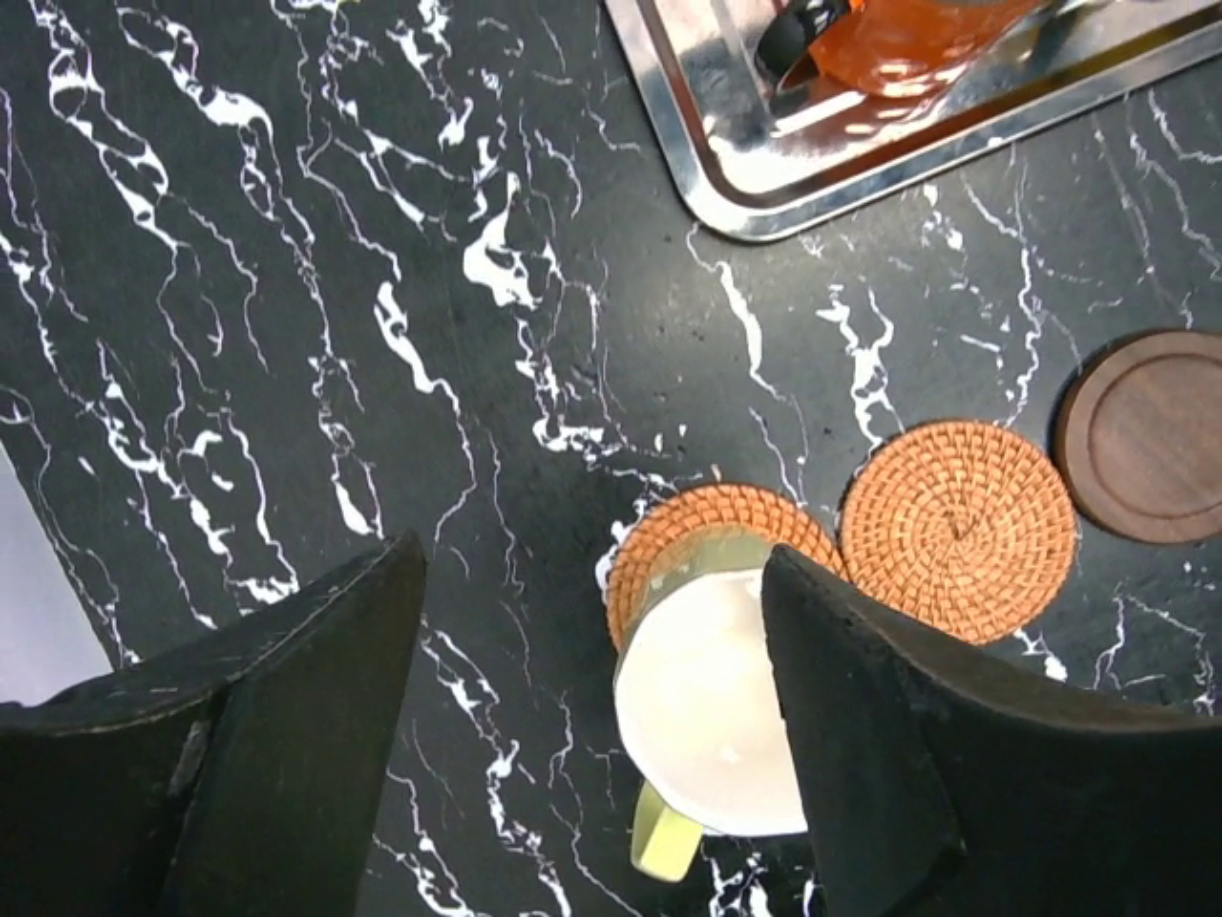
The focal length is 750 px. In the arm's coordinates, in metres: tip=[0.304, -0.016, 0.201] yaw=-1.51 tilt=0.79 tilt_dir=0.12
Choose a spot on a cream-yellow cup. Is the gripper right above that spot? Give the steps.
Cream-yellow cup: at (720, 698)
Going straight down, the gripper lands at: (620, 471)
Gap right in the picture ≈ 0.034 m
Gap up in the picture ≈ -0.055 m
Picture right, in the arm's axes = (cos(yaw), sin(yaw)) = (cos(-1.51), sin(-1.51)) = (0.061, -0.998)
Picture up, in the arm's axes = (-sin(yaw), cos(yaw)) = (0.998, 0.061)
Move = gap right × picture right + gap up × picture up = 0.034 × (0.061, -0.998) + (-0.055) × (0.998, 0.061) = (-0.053, -0.037) m
Goal = tip + move = (0.304, -0.016) + (-0.053, -0.037) = (0.251, -0.053) m
Length of the move = √((-0.053)² + (-0.037)²) = 0.065 m
Lined up (within 0.02 m)? 0.065 ≥ 0.02, so no
